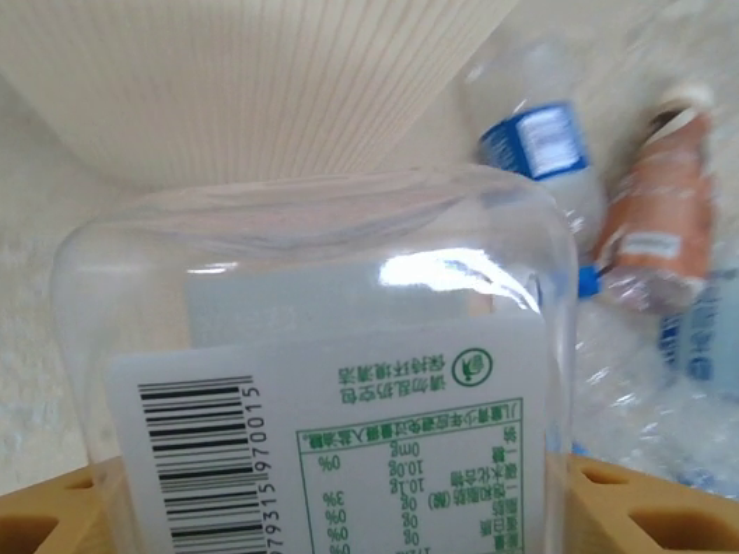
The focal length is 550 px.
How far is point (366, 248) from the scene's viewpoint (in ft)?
0.221

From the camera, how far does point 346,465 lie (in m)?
0.069

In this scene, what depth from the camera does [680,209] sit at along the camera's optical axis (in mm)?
321

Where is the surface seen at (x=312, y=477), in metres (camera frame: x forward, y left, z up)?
(0.069, 0.007, -0.026)

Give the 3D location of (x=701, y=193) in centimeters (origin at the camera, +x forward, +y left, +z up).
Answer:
(32.9, -19.5, 4.9)

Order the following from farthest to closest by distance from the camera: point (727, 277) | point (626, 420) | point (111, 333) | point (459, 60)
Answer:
point (727, 277) > point (626, 420) > point (459, 60) > point (111, 333)

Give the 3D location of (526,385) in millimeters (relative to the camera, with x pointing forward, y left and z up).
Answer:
(71, -20, -14)

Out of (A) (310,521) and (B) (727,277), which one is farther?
(B) (727,277)

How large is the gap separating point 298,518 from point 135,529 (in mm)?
23

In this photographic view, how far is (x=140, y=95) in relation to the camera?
18.6 cm

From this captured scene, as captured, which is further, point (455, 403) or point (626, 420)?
point (626, 420)

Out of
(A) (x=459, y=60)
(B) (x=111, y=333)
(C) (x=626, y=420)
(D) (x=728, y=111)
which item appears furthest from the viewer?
(D) (x=728, y=111)

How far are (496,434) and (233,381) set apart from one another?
0.113 feet

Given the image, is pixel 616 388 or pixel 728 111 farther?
pixel 728 111

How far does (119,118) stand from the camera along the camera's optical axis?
0.208m

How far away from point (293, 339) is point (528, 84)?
0.304 m

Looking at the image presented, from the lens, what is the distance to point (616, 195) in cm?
35.8

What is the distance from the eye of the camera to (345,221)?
6.9 cm

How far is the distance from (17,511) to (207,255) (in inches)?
1.74

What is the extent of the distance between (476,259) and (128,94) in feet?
0.538

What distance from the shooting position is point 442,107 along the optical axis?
36.4 cm

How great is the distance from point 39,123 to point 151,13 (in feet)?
0.696

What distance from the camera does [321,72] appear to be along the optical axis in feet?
0.561
